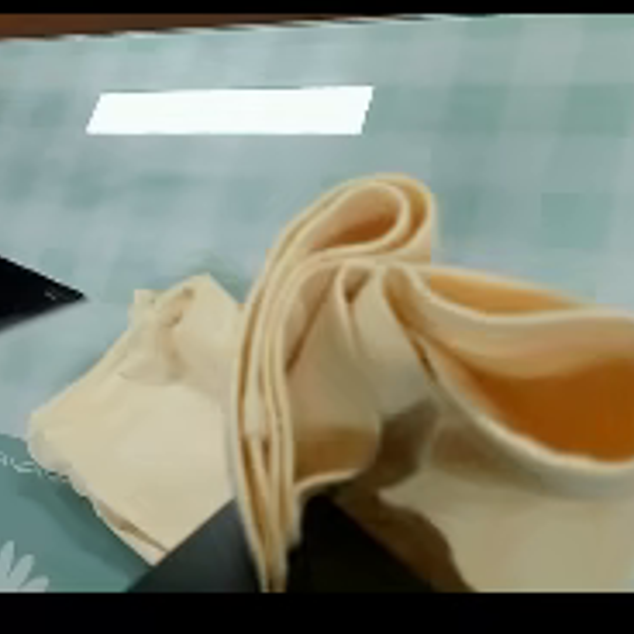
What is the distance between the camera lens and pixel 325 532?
0.157 meters

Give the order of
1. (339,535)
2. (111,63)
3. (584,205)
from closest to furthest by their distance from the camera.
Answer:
1. (339,535)
2. (584,205)
3. (111,63)

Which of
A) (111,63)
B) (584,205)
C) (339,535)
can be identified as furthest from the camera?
(111,63)

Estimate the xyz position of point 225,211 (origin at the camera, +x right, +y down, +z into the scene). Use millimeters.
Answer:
(-68, -78, 587)

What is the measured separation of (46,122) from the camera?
0.707 m

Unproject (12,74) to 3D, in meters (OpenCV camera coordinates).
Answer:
(-0.294, -0.234, 0.755)

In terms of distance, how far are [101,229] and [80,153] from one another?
88 mm

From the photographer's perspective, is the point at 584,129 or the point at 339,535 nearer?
the point at 339,535

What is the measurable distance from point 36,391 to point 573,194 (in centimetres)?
40.3

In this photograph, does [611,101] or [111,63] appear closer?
[611,101]

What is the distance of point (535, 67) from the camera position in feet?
1.758

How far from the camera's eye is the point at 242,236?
57.2cm

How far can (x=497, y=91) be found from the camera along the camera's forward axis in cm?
53.8

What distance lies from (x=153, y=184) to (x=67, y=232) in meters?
0.085

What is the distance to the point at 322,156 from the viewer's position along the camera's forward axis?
573 mm

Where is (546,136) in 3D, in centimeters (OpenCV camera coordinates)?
(14.4, -11.4, 51.2)

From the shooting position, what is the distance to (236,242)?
1.875 feet

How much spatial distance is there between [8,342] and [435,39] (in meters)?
0.399

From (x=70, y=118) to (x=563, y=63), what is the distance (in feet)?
1.353

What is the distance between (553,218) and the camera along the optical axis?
48.8 centimetres

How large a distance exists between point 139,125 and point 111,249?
0.379ft

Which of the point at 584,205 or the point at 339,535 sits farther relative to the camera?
the point at 584,205

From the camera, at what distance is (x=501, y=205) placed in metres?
0.505
